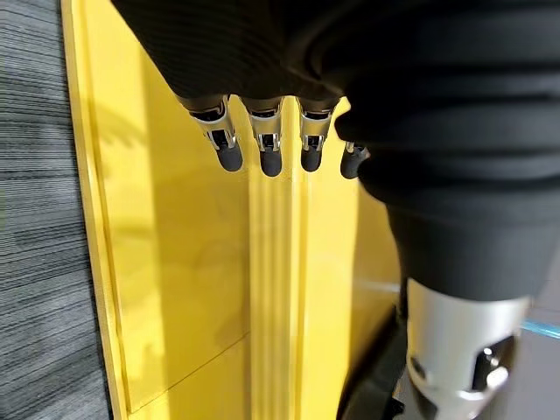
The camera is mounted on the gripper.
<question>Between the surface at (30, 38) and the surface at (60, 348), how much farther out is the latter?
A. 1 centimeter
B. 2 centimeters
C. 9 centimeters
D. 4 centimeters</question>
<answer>C. 9 centimeters</answer>
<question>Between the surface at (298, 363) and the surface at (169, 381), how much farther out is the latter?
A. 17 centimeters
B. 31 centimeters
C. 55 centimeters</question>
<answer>B. 31 centimeters</answer>
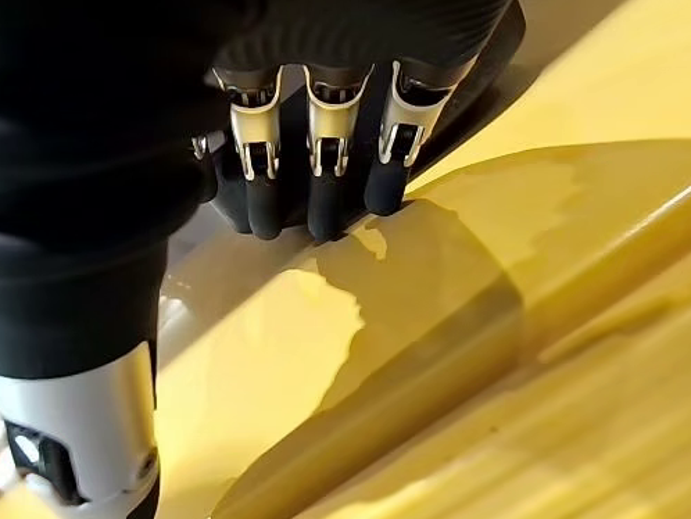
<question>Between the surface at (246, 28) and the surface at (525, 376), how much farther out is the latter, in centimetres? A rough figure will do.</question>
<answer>4 centimeters</answer>
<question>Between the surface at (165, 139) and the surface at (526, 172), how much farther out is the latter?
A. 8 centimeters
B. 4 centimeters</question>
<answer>A. 8 centimeters</answer>
